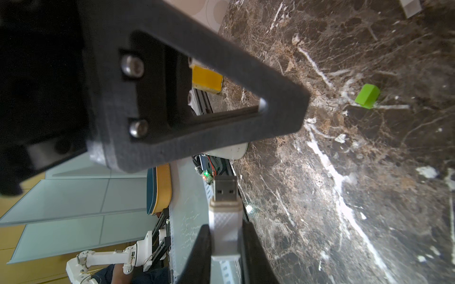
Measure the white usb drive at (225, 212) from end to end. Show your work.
True size ≈ 4.8 cm
Opposite edges: (225, 175), (225, 260)
Size in the image = 260 - 175 = 85 px
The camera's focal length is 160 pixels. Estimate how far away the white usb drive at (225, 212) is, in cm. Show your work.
Distance = focal length × true size / size in the image = 160 × 4.8 / 85 = 9.0 cm
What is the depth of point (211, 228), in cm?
8.7
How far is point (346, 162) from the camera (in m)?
0.164
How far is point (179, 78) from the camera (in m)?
0.082
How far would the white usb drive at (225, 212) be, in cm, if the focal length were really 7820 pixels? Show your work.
Distance = focal length × true size / size in the image = 7820 × 4.8 / 85 = 441.6 cm
